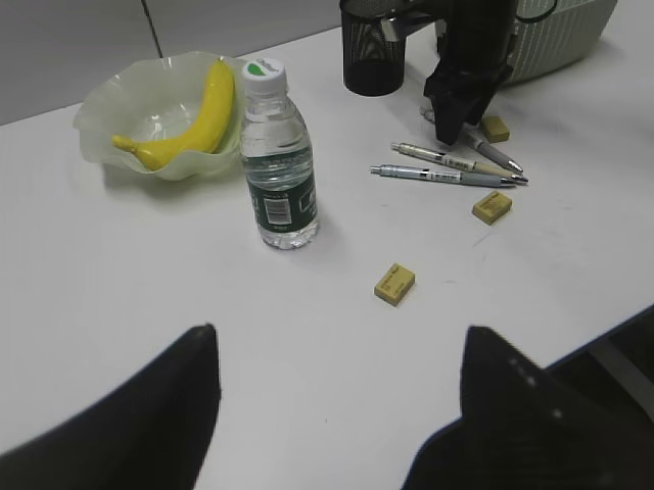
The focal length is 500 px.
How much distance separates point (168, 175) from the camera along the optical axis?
0.505 m

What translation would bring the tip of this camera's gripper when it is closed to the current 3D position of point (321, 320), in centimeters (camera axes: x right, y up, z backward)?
(-0.7, -4.5, -29.0)

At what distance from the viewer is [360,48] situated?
0.590 meters

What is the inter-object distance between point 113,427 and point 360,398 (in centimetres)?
30.8

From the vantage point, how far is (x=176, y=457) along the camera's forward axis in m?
0.093

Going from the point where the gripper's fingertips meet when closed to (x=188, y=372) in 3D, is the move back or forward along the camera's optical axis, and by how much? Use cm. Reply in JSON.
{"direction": "back", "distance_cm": 2.3}

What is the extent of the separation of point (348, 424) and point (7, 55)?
55.9 cm

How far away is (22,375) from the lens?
39.1 centimetres

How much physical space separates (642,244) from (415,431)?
268 mm

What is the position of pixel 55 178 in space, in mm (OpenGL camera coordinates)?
(-296, 52, -551)

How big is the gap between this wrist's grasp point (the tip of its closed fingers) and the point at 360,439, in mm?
251

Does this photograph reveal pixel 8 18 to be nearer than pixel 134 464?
No

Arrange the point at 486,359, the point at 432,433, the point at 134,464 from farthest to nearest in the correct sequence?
the point at 432,433 → the point at 486,359 → the point at 134,464

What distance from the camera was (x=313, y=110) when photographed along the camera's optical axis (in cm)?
61.3

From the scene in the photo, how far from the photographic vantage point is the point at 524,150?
0.540 m

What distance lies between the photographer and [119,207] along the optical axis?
1.687 ft

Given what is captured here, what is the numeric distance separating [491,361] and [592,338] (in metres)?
0.340

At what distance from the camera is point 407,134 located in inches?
22.49

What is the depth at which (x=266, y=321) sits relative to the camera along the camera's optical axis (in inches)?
16.23

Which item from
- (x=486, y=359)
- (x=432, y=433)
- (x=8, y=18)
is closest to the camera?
(x=486, y=359)

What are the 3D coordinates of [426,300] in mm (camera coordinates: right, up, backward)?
(82, -62, -418)

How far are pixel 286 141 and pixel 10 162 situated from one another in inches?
15.04

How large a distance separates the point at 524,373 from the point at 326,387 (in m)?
0.294

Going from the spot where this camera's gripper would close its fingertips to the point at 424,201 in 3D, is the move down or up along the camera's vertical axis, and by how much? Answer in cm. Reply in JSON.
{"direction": "up", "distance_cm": 5.6}

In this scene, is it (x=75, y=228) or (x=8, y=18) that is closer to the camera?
(x=75, y=228)

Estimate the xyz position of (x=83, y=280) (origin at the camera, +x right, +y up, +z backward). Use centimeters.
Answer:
(-21.8, -4.9, -45.2)

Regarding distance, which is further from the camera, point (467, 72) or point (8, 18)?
point (8, 18)
